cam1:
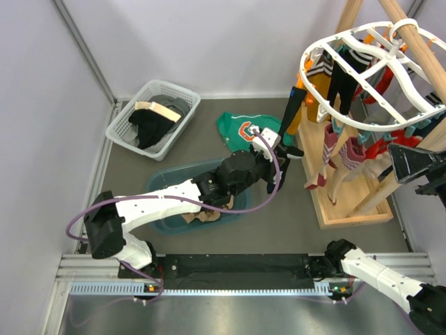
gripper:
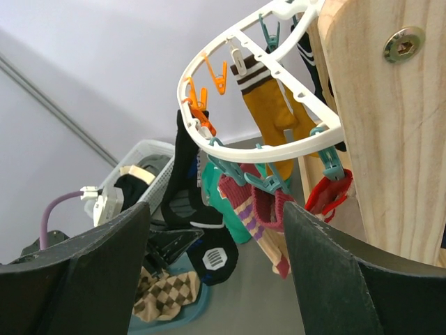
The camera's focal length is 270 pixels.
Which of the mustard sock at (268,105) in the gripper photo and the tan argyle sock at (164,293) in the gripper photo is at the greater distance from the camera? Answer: tan argyle sock
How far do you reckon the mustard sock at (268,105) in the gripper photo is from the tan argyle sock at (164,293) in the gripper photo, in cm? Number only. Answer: 52.4
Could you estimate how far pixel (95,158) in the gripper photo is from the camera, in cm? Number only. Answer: 118.1
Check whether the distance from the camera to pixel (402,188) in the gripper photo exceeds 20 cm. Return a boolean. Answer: false
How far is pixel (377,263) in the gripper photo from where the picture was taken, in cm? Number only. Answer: 7.1
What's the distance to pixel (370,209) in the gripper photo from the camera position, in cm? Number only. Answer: 16.5
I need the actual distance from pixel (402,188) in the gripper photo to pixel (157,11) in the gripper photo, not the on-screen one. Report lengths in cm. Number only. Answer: 75.7
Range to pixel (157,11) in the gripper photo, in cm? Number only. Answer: 71.3
